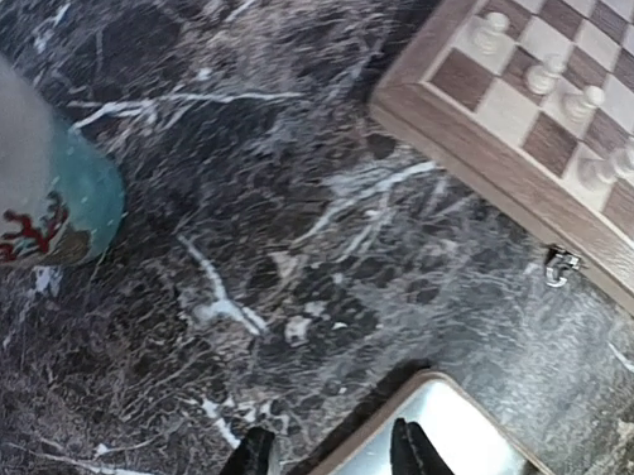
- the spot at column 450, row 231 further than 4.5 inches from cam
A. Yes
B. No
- A
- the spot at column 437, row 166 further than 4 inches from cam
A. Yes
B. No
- A
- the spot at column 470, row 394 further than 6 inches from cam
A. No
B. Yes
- B
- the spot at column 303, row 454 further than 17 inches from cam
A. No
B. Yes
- A
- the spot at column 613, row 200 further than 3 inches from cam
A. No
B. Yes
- B
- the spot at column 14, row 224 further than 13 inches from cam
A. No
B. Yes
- A
